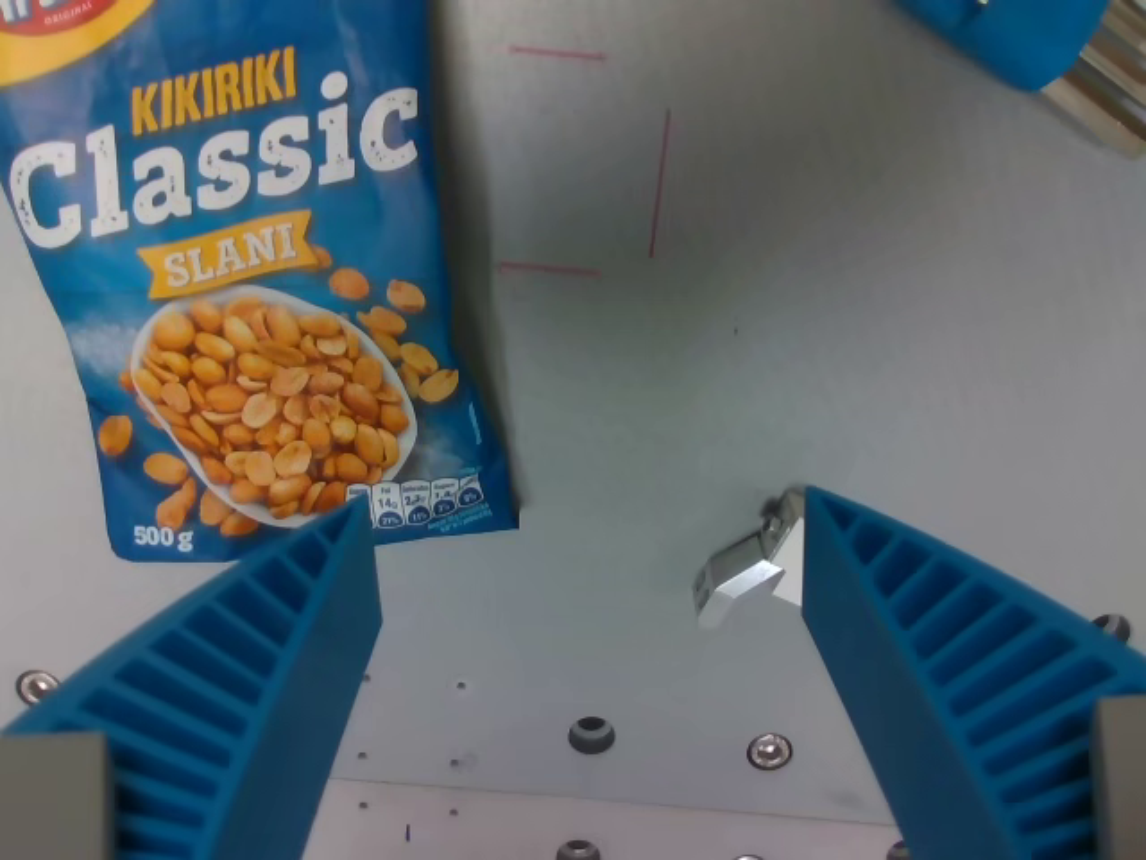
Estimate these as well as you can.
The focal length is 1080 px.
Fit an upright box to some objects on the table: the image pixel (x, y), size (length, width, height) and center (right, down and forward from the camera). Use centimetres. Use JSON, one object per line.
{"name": "small silver metal part", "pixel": [770, 558], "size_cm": [5.6, 2.6, 2.1], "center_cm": [6.6, 4.8, 38.6]}

